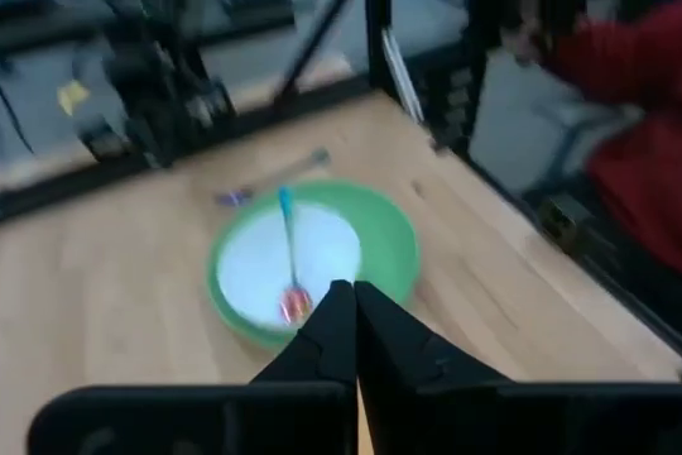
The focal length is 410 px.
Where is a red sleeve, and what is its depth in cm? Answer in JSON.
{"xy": [622, 61], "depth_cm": 71.0}
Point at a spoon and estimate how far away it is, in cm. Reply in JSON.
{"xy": [296, 301], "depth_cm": 46.2}
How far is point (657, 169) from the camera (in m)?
0.658
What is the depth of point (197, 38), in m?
0.976
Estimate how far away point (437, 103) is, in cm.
85.3
